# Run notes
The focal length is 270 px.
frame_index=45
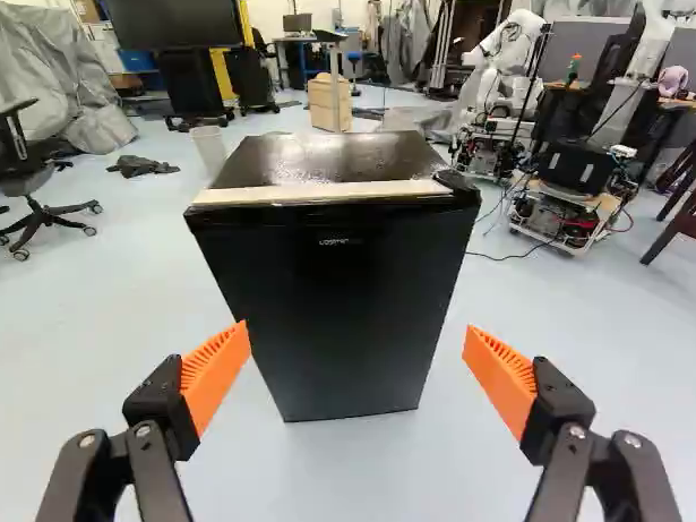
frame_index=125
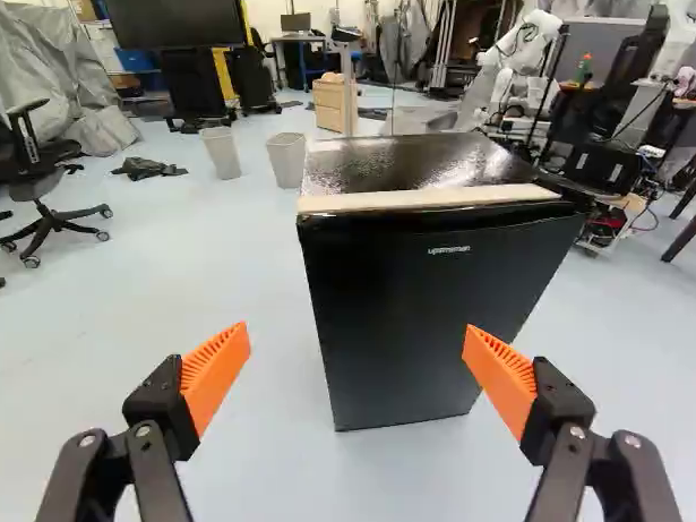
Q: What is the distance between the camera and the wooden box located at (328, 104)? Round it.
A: 3.6 metres
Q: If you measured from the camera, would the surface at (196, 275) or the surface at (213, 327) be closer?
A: The surface at (213, 327)
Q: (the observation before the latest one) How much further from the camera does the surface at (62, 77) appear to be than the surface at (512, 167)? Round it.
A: 0.7 metres
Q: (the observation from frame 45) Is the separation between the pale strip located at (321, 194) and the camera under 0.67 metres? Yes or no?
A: Yes
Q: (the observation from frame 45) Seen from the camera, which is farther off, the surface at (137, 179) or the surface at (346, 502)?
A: The surface at (137, 179)
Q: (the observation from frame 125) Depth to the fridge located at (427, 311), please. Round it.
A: 0.5 metres
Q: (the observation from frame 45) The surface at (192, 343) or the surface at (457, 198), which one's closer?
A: The surface at (457, 198)
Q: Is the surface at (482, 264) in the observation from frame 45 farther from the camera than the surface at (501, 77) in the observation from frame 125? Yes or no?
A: No
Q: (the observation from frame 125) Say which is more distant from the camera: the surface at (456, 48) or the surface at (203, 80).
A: The surface at (456, 48)
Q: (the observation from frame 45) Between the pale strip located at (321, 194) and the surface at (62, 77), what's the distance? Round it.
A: 4.3 metres
